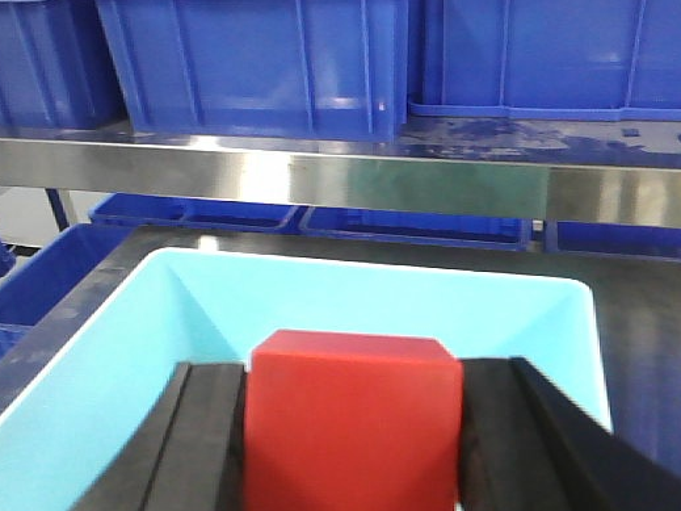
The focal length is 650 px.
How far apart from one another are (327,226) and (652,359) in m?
0.817

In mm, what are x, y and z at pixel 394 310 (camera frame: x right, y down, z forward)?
(39, 40, 472)

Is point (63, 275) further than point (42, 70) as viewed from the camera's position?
Yes

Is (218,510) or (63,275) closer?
(218,510)

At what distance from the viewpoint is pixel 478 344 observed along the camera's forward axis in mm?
472

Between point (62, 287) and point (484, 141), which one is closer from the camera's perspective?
point (484, 141)

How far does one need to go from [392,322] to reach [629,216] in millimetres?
264

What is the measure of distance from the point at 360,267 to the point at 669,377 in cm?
24.9

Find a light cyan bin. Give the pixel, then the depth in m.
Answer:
[47, 439], 0.388 m

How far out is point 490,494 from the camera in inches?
3.22

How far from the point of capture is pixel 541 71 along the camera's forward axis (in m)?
0.714

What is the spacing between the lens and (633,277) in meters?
0.601

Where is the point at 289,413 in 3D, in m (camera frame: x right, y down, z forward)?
(-0.008, 0.025, 0.104)

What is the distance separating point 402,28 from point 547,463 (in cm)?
61.2

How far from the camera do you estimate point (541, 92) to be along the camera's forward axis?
72.5cm

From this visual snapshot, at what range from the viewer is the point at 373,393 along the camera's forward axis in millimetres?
103

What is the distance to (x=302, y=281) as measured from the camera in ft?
1.568

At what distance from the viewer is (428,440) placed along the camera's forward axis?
0.340ft

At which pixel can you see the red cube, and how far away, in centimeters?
(354, 461), 10.5 centimeters
